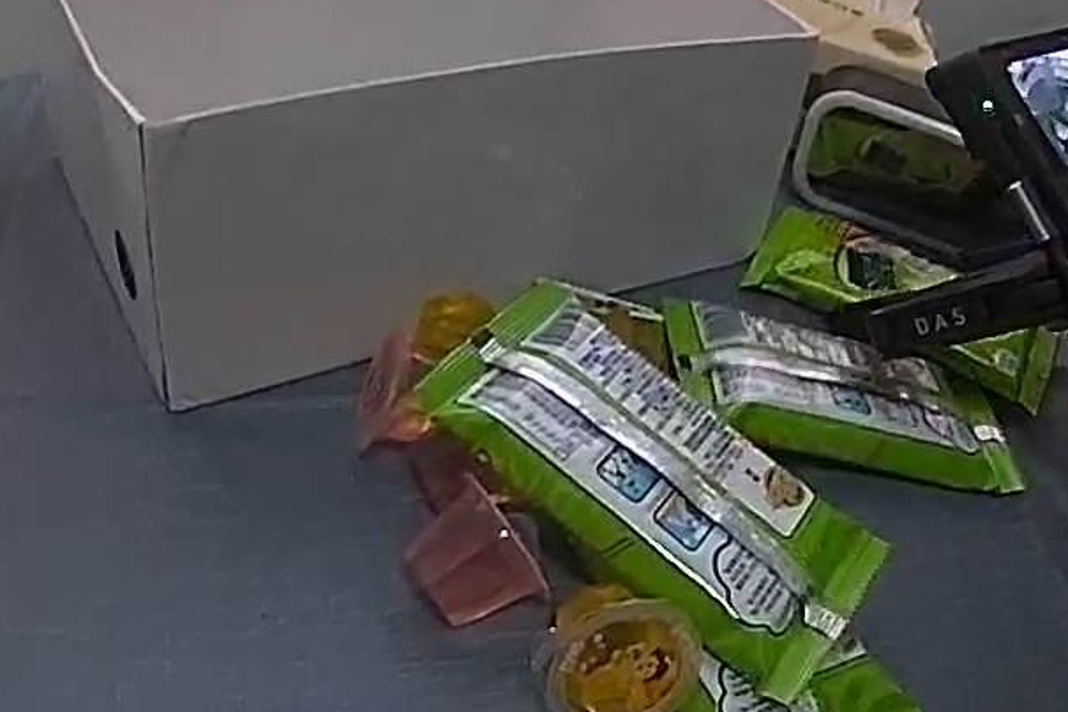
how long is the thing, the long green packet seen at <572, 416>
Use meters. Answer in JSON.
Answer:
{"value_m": 0.152}
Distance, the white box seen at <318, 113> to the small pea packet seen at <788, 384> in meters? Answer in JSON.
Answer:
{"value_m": 0.200}
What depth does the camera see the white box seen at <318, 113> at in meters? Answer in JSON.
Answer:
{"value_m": 0.336}
